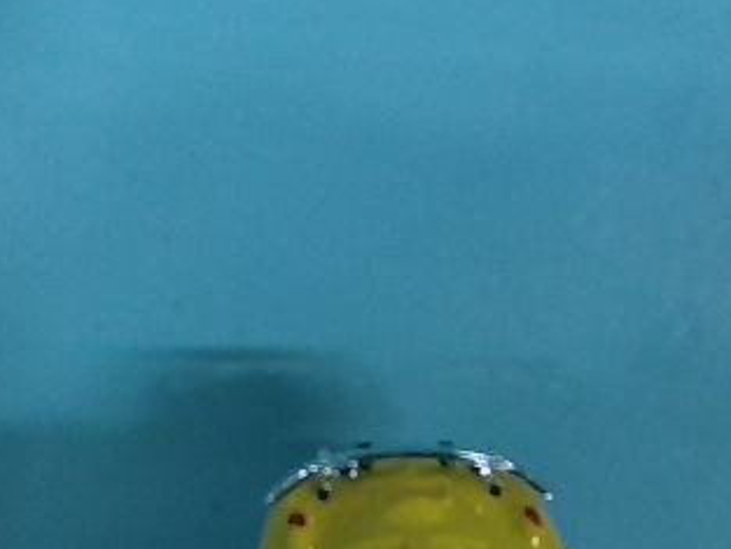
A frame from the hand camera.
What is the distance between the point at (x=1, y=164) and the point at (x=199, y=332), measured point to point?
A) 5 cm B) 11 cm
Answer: A)
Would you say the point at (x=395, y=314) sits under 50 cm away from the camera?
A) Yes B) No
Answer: A)
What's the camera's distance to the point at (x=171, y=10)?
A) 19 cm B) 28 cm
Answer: A)
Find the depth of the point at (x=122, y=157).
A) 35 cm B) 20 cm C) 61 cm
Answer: B)
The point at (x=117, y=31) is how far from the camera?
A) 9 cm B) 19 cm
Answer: B)
